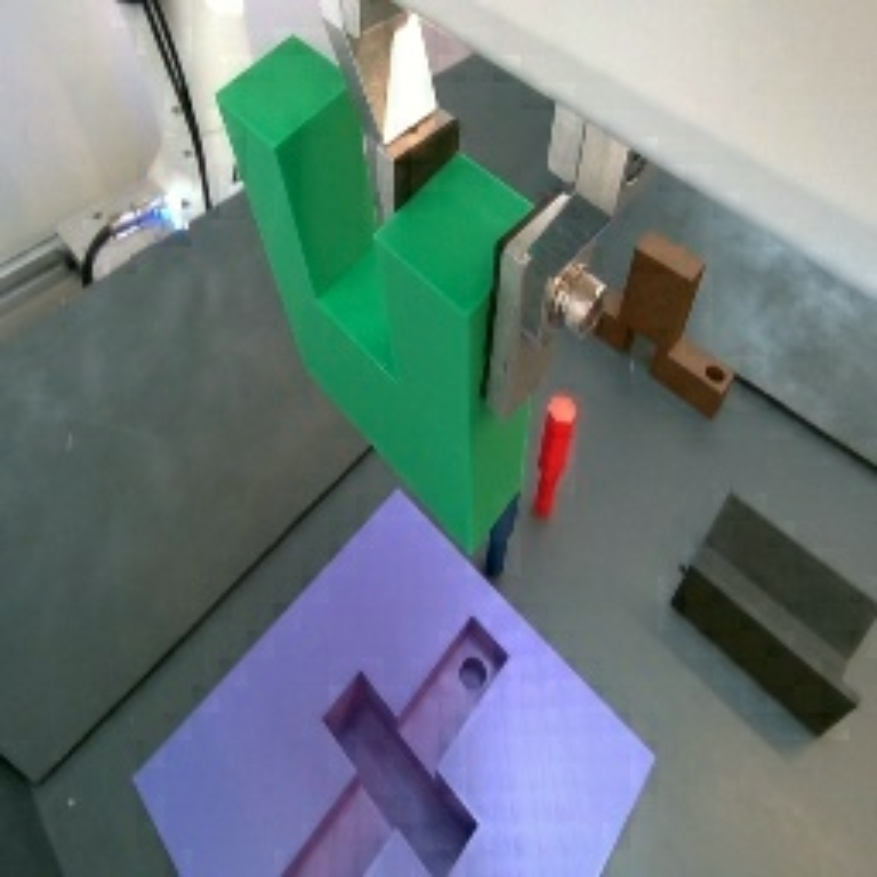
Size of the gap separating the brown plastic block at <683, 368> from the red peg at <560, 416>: 18 cm
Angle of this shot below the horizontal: 49°
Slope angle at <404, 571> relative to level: 0°
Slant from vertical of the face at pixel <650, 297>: 2°
